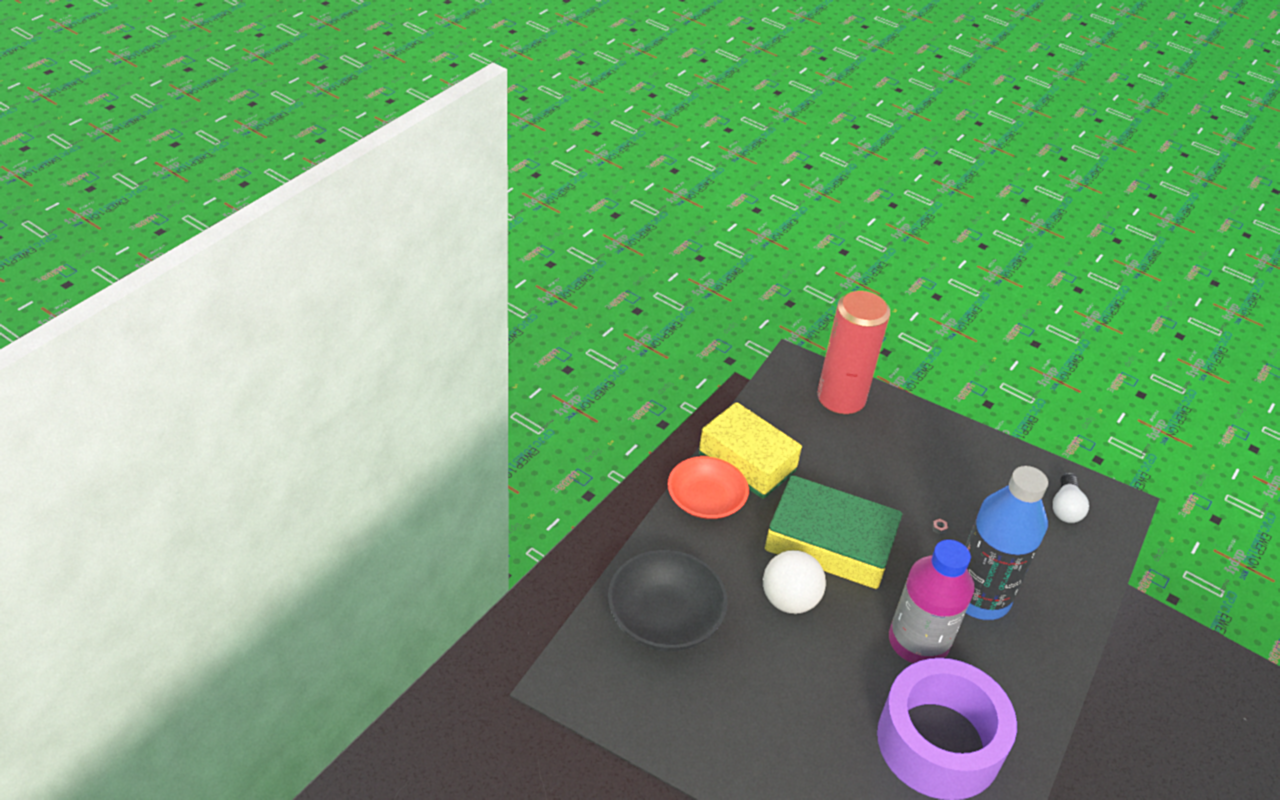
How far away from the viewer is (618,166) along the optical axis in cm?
298.8

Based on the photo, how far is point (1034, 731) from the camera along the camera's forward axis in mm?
1119

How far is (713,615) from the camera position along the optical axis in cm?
116.2

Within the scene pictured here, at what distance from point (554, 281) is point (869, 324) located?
4.800 feet

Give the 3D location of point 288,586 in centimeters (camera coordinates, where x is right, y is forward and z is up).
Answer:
(-41.3, 151.3, -21.9)

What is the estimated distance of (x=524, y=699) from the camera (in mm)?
1106

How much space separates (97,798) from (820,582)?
0.833 metres

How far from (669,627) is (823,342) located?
1.516 metres

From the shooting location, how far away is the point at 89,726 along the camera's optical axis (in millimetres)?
1327

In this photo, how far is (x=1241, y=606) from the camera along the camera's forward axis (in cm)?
220.0

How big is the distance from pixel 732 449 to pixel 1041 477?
1.007ft

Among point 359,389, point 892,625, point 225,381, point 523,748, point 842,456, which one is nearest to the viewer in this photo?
point 523,748

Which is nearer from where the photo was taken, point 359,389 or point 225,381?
point 225,381

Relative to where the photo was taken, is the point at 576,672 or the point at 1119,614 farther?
the point at 1119,614

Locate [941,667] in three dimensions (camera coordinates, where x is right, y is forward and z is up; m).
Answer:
(0.258, 1.101, -0.229)

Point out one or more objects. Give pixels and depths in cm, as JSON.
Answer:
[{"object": "bulb", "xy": [1070, 500], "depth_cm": 127.1}, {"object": "can", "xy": [853, 351], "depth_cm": 131.1}]

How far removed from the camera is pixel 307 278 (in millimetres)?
1278

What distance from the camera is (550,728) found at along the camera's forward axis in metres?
1.090
